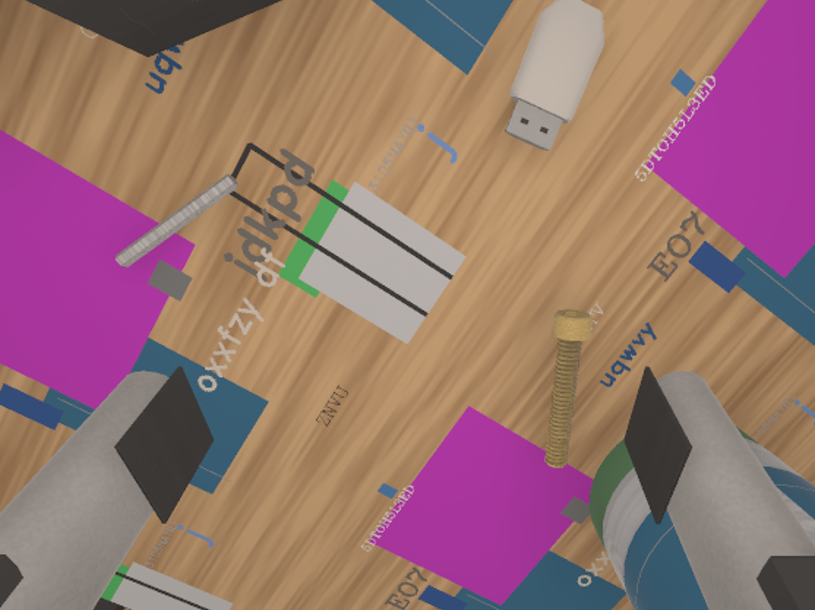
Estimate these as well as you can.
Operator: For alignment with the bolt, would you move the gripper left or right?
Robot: right
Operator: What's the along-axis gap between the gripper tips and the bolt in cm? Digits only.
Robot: 4.0
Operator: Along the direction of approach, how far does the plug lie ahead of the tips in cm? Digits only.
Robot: 6.8
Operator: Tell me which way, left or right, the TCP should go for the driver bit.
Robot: left
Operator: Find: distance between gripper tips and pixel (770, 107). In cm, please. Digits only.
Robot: 13.8
